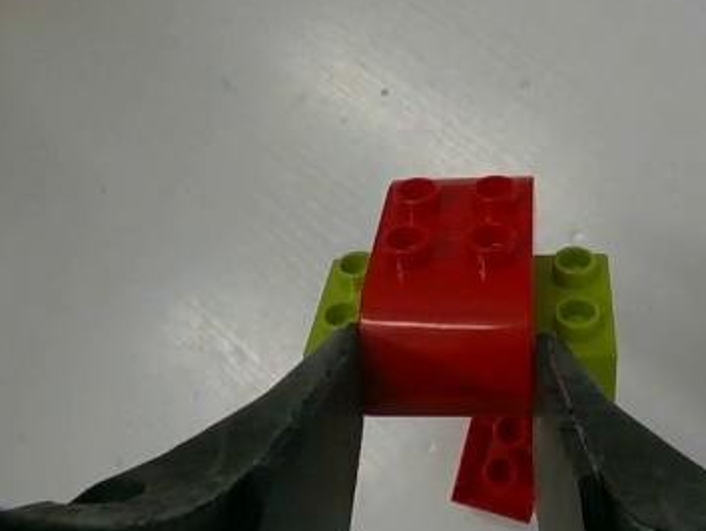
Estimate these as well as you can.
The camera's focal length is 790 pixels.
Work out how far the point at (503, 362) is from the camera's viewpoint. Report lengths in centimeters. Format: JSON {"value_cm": 13.8}
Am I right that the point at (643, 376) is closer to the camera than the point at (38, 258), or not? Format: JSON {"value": true}
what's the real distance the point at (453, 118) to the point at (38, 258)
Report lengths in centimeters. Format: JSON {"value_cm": 20.7}
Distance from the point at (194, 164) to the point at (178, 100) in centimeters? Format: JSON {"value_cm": 3.3}
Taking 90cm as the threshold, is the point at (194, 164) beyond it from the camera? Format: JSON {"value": false}
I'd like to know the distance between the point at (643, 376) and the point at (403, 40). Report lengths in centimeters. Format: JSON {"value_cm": 18.2}
